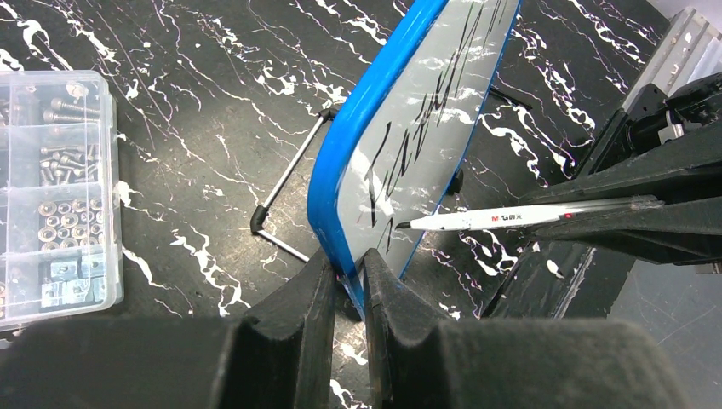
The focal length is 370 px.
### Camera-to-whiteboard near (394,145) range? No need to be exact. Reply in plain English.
Somewhere near 107 millimeters.

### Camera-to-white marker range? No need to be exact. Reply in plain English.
Somewhere near 182 millimeters.

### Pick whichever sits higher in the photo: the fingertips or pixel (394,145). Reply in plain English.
Pixel (394,145) is higher in the photo.

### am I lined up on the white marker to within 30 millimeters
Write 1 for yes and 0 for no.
0

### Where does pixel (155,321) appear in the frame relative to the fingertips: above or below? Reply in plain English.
In the frame, pixel (155,321) is below the fingertips.

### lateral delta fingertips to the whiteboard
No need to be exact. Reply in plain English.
Roughly 14 millimeters to the right.

